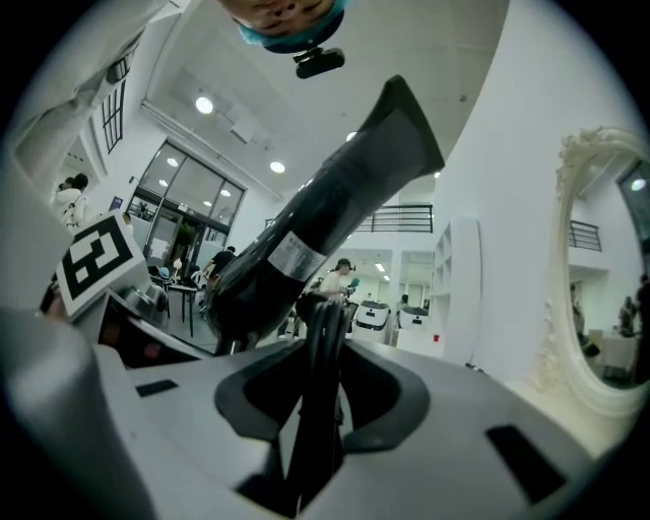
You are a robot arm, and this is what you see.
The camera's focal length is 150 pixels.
Is pixel [431, 209] in front of pixel [289, 134], as seen from the camera? Return a boolean.
True
Tell me the distance between pixel [431, 209] and pixel [199, 200]. Give it in metres.
6.99
How far away from the viewer does pixel [212, 215] sit in metres?
4.69
Tell me the depth offset from pixel [452, 253] to pixel [199, 200]. Give it in metres.
3.23
Please report the distance between the lens and pixel [370, 224]. Give it in metres.
3.82
So how far away from us is pixel [245, 192] in this picture in metres?
5.29
